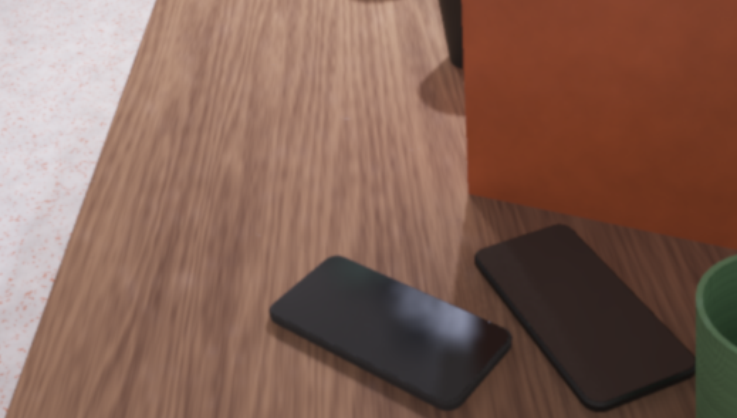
Relative to the camera, the phone near x=584, y=319 sits at a depth of 52.1 cm.
Seen from the camera, point x=17, y=286 lies further off than point x=340, y=43 by about 87.5 cm.
The 3D distance between point x=396, y=304 and the phone near x=584, y=319 comes to 11.4 cm.
Of point x=520, y=171 and point x=648, y=83, the camera is closer to point x=648, y=83.
